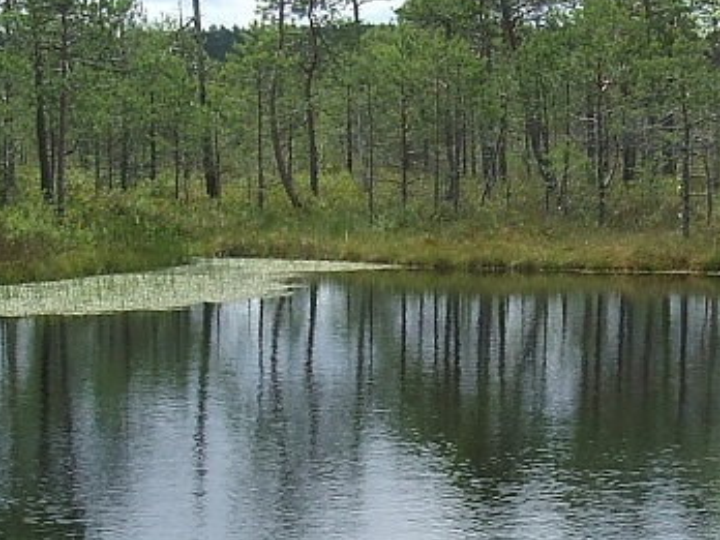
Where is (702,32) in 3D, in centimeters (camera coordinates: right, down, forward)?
(1185, -822, 5150)

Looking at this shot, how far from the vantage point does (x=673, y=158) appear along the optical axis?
57.4 m

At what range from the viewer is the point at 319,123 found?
3098 inches

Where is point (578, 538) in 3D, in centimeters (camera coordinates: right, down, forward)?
(219, 268, 1496)

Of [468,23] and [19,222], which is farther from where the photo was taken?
[468,23]

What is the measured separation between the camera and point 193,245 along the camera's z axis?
51445mm

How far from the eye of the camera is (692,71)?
163 feet

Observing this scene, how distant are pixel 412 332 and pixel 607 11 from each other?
81.0ft

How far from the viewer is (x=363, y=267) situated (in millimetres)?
48692

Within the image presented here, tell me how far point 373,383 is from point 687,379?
17.4 ft

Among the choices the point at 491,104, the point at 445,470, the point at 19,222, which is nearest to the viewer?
the point at 445,470

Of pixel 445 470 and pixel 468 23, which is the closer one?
pixel 445 470

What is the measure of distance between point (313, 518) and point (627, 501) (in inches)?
138

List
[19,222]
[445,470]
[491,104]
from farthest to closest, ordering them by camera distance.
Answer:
1. [491,104]
2. [19,222]
3. [445,470]

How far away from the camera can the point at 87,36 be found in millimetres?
53240

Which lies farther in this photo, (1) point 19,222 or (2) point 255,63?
(2) point 255,63

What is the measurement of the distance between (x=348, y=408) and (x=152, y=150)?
182 feet

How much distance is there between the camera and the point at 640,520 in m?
15.7

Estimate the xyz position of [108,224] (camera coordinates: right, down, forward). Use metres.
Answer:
(-7.91, -1.45, 48.87)

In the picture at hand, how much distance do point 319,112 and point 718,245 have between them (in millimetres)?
27315

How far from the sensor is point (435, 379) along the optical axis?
25.4m

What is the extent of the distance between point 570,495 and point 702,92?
35170mm

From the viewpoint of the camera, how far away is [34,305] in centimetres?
3590
